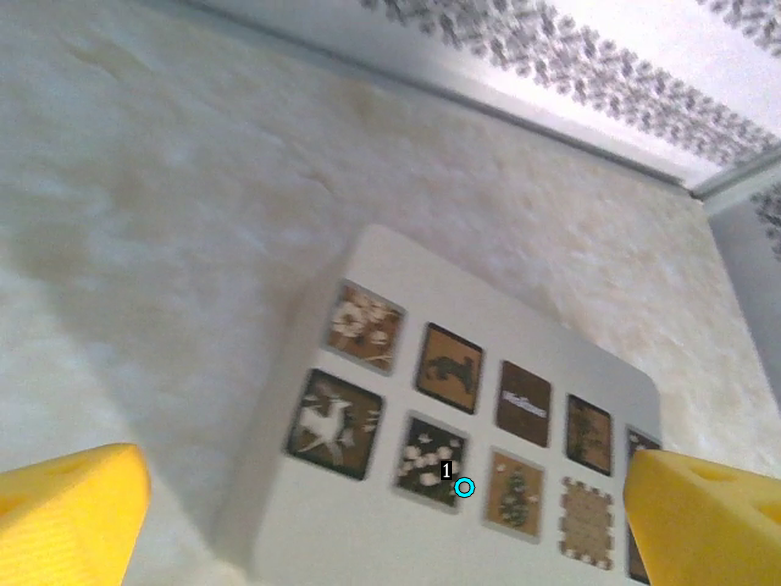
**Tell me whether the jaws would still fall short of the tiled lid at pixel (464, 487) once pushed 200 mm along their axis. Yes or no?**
No

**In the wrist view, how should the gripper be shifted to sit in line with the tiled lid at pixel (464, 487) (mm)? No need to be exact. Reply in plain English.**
Depth aside, aligning with the tiled lid at pixel (464, 487) needs a move of 37 mm right and 109 mm down.

